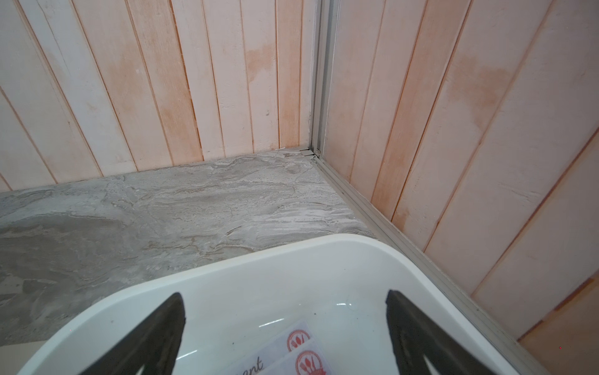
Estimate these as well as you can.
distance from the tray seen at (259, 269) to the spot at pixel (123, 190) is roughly 34 cm
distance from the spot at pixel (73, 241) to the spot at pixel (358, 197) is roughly 44 cm
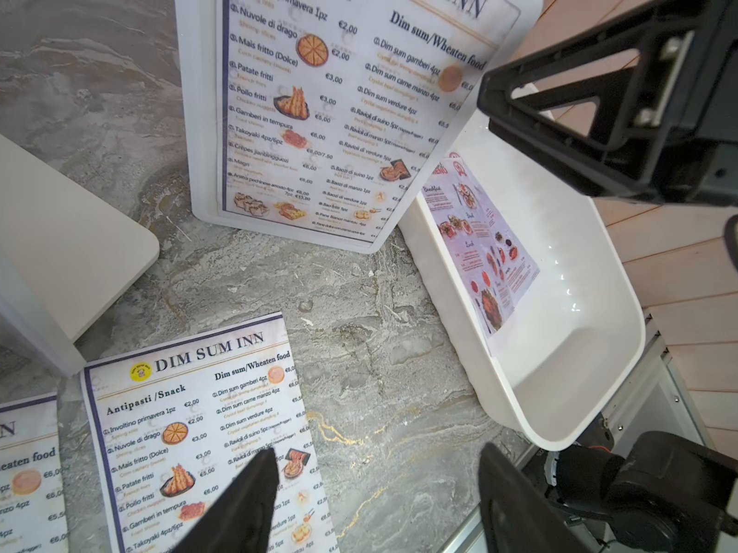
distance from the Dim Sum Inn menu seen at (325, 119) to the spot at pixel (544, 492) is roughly 41 cm
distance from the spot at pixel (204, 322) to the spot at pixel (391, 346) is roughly 17 cm
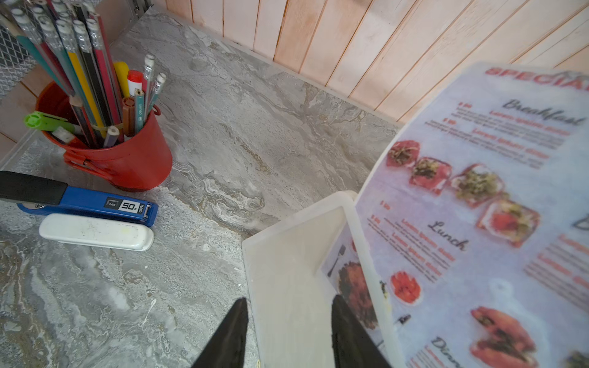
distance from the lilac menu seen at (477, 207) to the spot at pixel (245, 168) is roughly 31 cm
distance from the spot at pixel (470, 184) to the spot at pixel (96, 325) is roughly 38 cm
